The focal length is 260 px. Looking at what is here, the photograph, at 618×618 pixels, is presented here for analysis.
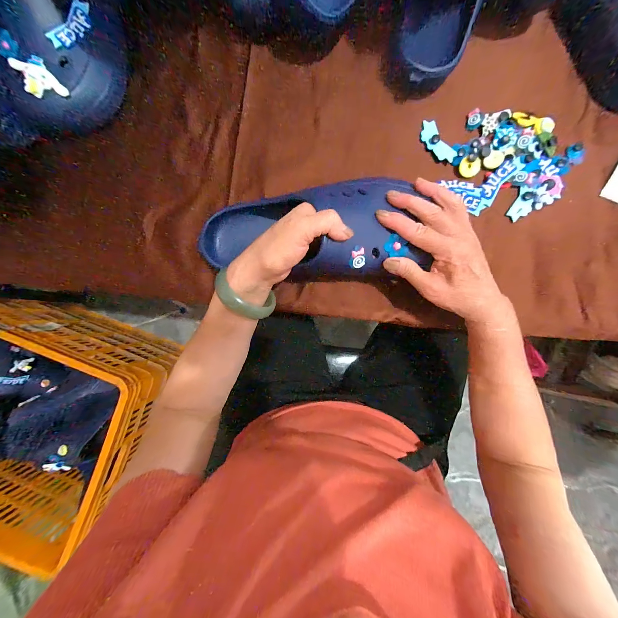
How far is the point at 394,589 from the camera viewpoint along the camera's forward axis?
187 mm

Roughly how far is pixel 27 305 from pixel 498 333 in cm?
102.3

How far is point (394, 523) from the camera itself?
219 mm

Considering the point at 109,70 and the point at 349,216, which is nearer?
the point at 349,216

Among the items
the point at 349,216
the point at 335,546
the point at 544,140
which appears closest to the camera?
the point at 335,546

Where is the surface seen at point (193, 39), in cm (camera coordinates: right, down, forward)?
(-15.6, -36.4, 35.7)

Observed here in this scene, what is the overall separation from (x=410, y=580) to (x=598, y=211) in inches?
17.47

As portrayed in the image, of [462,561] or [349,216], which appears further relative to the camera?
[349,216]

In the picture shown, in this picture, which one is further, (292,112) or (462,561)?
(292,112)

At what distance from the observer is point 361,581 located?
7.35 inches

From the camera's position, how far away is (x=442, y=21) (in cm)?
30.5

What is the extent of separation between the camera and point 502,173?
32.1cm

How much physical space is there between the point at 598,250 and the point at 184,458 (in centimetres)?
55.3

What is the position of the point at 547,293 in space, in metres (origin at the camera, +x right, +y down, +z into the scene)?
(0.292, -0.019, 0.324)

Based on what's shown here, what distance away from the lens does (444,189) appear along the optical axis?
268 millimetres

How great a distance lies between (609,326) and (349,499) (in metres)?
0.365

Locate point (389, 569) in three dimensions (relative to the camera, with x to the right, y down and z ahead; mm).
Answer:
(59, 192, 195)

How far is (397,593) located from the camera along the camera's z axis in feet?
0.606

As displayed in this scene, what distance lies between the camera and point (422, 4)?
0.996 ft

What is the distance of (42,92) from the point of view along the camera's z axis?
1.041 feet

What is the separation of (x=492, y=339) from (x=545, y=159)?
0.794 feet

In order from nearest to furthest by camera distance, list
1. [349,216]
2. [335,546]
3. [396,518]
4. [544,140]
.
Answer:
[335,546], [396,518], [349,216], [544,140]

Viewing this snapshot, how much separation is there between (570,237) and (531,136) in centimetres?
13.2
